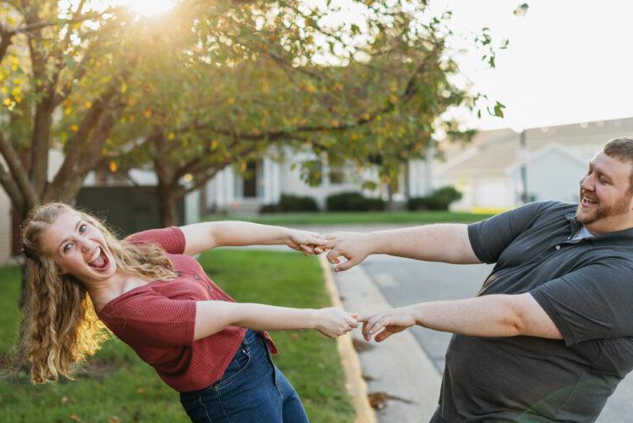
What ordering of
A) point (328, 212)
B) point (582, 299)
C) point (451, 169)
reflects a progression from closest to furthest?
point (582, 299)
point (328, 212)
point (451, 169)

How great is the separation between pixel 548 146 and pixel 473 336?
61.2 m

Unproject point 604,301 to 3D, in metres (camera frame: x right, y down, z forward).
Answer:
(1.00, 0.31, 2.63)

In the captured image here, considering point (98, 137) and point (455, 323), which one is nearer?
point (455, 323)

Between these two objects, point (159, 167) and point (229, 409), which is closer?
point (229, 409)

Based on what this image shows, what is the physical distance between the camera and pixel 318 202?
4286cm

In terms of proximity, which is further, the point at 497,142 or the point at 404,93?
the point at 497,142

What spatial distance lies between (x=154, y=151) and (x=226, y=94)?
4736mm

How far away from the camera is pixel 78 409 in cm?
569

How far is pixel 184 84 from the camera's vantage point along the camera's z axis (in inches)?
257

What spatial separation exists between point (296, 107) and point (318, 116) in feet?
1.01

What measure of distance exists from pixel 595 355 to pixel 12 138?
1125 centimetres

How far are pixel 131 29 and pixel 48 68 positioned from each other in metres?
1.51

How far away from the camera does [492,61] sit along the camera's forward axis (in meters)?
5.65

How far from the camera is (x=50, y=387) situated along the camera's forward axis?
20.7 feet

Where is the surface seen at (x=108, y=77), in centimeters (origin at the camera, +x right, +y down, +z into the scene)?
(-161, -104, 599)

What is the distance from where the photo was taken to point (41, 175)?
23.4ft

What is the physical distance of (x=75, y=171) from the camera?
7122mm

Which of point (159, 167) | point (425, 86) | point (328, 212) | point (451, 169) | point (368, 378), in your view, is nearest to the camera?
point (425, 86)

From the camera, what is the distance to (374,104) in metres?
7.19

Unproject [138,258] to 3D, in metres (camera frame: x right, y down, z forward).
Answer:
(-0.72, 0.19, 3.12)

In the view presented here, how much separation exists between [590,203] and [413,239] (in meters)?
0.89

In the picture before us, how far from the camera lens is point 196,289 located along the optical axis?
10.1 feet
